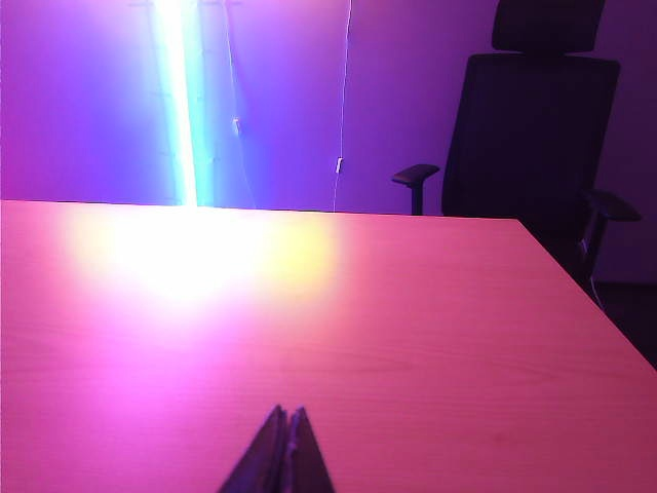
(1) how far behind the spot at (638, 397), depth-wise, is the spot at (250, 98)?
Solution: The spot at (250, 98) sits 1.43 m further back.
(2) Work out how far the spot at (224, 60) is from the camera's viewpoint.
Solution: It's 1.75 m away.
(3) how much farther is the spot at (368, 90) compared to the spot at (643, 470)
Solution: The gap is 1.46 m.
